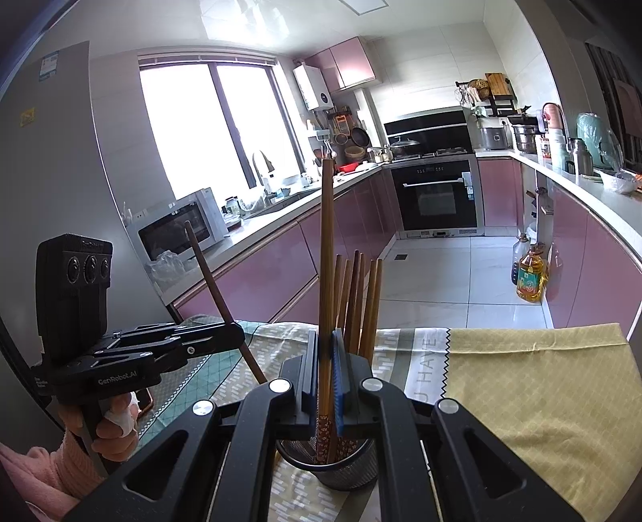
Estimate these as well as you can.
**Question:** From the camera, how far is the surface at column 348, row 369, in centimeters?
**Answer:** Close to 8.9 cm.

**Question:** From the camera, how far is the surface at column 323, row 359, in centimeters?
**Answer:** Close to 11.2 cm.

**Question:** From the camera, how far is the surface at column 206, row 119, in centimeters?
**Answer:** Close to 136.0 cm.

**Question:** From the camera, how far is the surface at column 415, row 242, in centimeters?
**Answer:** Close to 229.7 cm.

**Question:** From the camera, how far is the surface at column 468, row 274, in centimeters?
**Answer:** Close to 158.6 cm.

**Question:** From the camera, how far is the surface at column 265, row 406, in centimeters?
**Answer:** Close to 6.6 cm.

